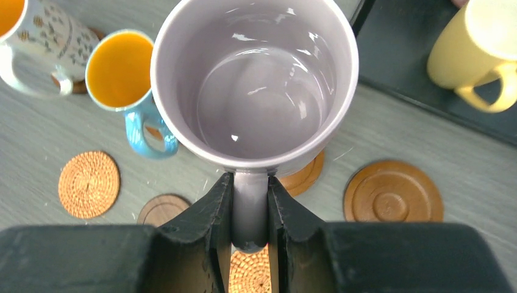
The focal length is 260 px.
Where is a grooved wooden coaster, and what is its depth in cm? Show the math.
Pixel: (392, 193)
Endpoints: (345, 191), (438, 191)
Apparent size = 438 - 345 = 93 px
Actual size: about 10.3 cm
Depth = focal length * actual size / apparent size = 260 * 10.3 / 93 = 28.8 cm
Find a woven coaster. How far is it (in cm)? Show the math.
Pixel: (88, 187)
Endpoints: (89, 152), (89, 218)
Apparent size = 218 - 152 = 66 px
Actual size: about 9.6 cm
Depth = focal length * actual size / apparent size = 260 * 9.6 / 66 = 37.8 cm
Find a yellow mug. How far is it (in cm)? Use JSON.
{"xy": [472, 57], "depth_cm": 24.3}
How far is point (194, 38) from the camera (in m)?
0.133
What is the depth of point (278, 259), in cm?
8.3
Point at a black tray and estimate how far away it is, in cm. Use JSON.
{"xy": [403, 24], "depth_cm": 34.2}
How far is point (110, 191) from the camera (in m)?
0.374
